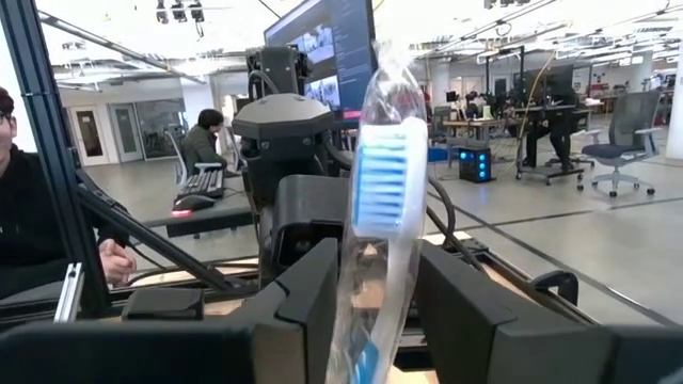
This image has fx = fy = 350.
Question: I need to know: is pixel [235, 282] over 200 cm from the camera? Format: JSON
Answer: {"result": false}

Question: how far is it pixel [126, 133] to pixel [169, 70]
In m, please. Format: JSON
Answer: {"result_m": 1.168}

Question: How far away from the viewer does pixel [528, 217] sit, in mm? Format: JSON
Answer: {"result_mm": 3364}

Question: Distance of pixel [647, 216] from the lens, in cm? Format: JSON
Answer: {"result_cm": 310.8}

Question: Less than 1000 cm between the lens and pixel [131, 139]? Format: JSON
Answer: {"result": true}

